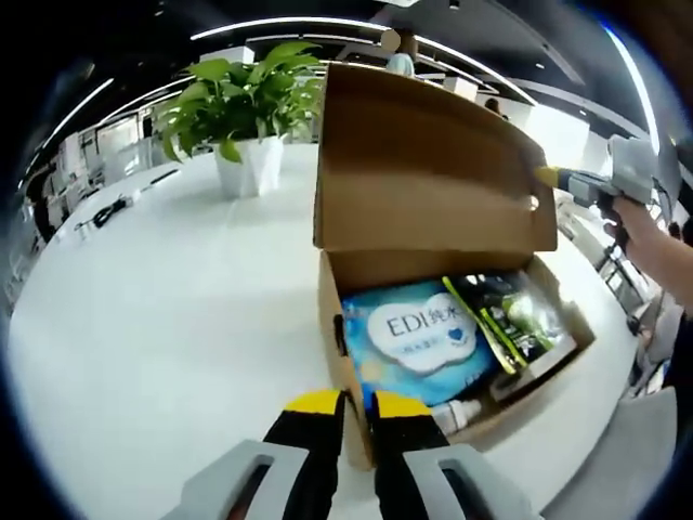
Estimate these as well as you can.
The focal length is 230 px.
Say the depth of the brown cardboard shoe box near 338,325.
Answer: Around 126 mm.
How much distance separates the camera from the potted green plant near 244,108?
Answer: Estimated at 274 mm.
What's nearer the camera in this picture, the spot at 447,159 or the small white bottle near 460,411?
Answer: That's the small white bottle near 460,411.
Depth check: is the spot at 230,212 in front of the white table near 162,325 from the camera's point of view?
Answer: No
Who's closer to the camera, the spot at 289,181 or the spot at 223,228?
Answer: The closer one is the spot at 223,228.
Could you figure out which of the spot at 193,171 and the spot at 352,124 is farther away?
Answer: The spot at 193,171, by depth.
